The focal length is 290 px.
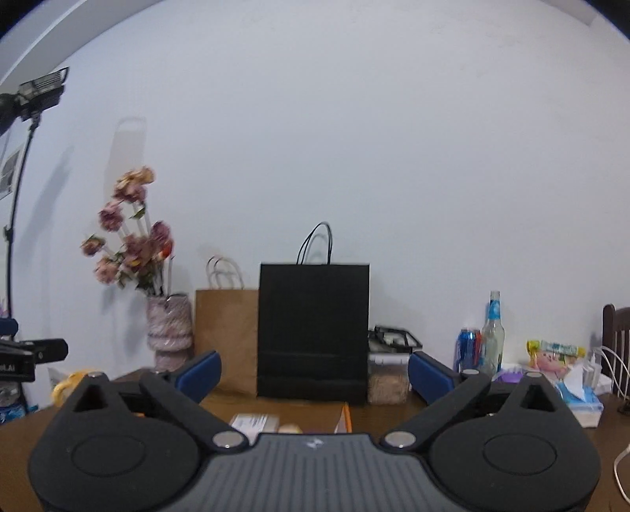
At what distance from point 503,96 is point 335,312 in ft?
2.868

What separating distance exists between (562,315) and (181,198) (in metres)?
1.216

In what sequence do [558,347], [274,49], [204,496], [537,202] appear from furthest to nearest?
1. [274,49]
2. [537,202]
3. [558,347]
4. [204,496]

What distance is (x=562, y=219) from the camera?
63.6 centimetres

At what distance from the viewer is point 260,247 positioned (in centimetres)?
77.0

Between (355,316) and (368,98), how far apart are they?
62.2 cm

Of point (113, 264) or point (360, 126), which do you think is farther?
point (360, 126)

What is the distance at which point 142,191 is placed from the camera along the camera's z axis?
1.698ft

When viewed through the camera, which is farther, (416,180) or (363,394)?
(416,180)

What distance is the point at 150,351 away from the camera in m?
0.833

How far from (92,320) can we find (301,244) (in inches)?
33.89

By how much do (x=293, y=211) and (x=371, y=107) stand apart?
0.385 metres

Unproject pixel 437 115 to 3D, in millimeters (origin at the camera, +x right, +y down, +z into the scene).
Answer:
(351, -487, 693)

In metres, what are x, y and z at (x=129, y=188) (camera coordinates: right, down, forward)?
(-0.381, -0.196, 0.487)

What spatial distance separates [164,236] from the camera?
2.005 feet

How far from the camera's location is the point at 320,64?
2.425 ft

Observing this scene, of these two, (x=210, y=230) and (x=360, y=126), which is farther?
(x=210, y=230)

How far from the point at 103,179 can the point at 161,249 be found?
613 mm

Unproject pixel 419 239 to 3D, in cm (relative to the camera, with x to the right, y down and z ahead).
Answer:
(26.5, -11.3, 71.1)

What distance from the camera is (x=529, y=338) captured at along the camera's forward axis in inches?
26.04

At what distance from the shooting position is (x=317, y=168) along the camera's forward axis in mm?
746

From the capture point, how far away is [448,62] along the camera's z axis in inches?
26.72

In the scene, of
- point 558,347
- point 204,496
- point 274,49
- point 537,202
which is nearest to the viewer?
point 204,496
